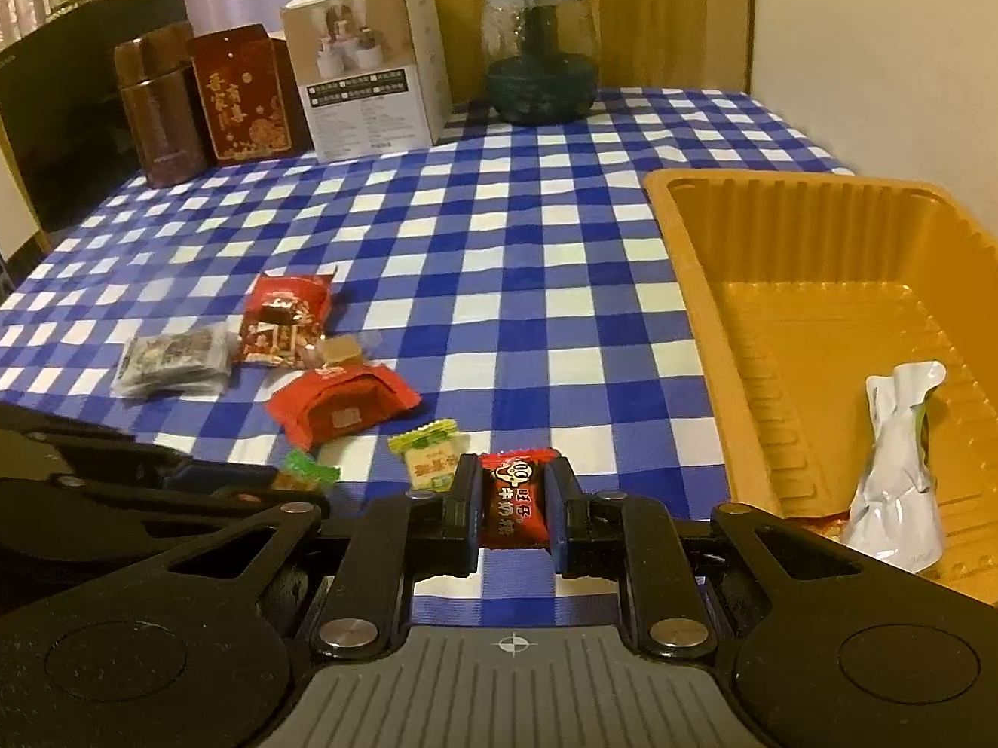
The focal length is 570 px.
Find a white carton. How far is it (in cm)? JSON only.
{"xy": [371, 62], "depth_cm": 50.6}
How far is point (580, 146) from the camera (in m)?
0.528
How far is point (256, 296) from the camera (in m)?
0.339
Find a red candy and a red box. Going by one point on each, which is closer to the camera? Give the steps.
Red candy: at (515, 483), depth ≈ 12.5 cm
Red box: at (243, 93), depth ≈ 55.2 cm
Comparison: 12.5 < 55.2
Closer: red candy
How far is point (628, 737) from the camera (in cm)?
4.2
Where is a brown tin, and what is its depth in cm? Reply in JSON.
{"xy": [160, 116], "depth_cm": 54.1}
